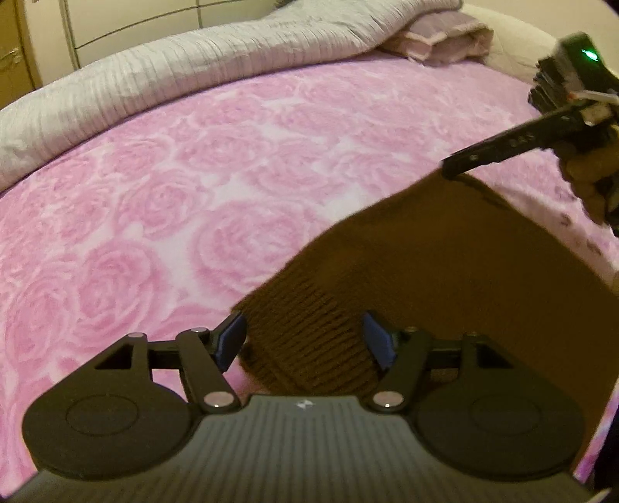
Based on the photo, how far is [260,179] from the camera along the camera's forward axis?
0.980ft

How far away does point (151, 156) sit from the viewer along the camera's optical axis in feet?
1.16

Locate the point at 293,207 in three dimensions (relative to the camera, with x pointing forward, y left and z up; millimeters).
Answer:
(266, 10, 37)

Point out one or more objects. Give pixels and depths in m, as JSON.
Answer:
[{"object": "pink rose-patterned bed cover", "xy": [193, 201], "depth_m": 0.279}, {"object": "grey-white ribbed duvet", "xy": [174, 77], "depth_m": 0.471}, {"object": "folded brown knit garment", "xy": [444, 279], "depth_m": 0.166}, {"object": "folded pale pink cloth", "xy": [437, 42], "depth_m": 0.628}]

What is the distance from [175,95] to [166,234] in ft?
1.37

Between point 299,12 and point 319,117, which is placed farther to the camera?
point 299,12

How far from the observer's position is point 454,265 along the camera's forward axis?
0.17 meters

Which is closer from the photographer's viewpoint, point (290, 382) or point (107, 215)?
point (290, 382)

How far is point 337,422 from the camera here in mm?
54

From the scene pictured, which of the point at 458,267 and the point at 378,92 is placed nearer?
the point at 458,267

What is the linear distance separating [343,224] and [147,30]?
163.9cm

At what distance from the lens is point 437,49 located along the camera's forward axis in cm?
66.9

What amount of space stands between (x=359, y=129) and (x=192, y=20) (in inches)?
57.61

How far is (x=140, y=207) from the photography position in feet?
0.91

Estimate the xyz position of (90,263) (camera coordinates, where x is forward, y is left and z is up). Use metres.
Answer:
(0.224, 0.208, -0.016)

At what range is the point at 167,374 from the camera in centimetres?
14.8

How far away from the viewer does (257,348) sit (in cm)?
14.1

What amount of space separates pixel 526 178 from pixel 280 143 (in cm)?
33.6
